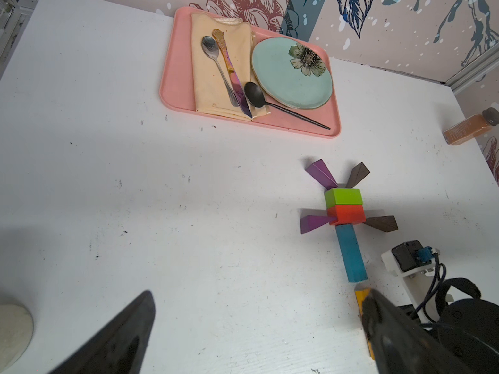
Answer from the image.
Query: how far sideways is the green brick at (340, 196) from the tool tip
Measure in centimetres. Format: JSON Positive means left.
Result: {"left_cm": -15.0}
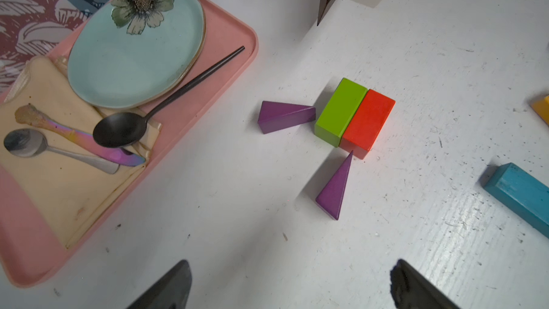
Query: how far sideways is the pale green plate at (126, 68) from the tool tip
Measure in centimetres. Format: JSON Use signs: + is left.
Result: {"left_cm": 23.0}
